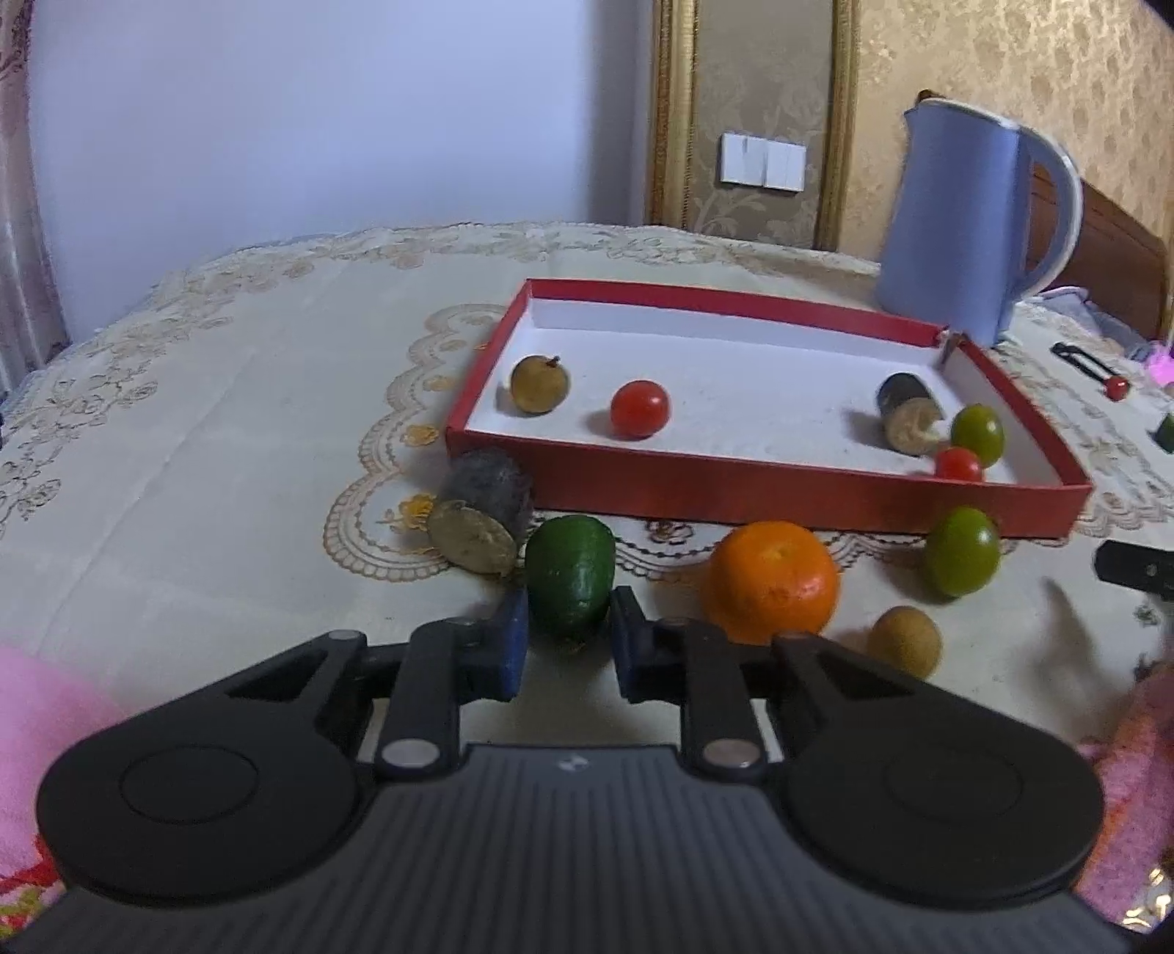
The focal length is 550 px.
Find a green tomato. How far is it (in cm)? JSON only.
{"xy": [962, 550], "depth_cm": 16.1}
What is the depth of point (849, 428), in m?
0.27
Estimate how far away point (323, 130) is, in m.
0.72
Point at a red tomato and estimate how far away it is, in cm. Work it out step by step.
Pixel: (640, 409)
Edges: (609, 410), (671, 410)
Span in pixels = 671 - 609 = 62 px
Actual span ≈ 2.7 cm
Depth = focal length * actual span / span in pixels = 550 * 2.7 / 62 = 24.0 cm
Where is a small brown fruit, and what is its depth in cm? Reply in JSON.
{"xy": [903, 639], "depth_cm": 13.6}
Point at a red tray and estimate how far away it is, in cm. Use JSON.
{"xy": [770, 481], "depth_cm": 18.8}
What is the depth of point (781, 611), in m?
0.14
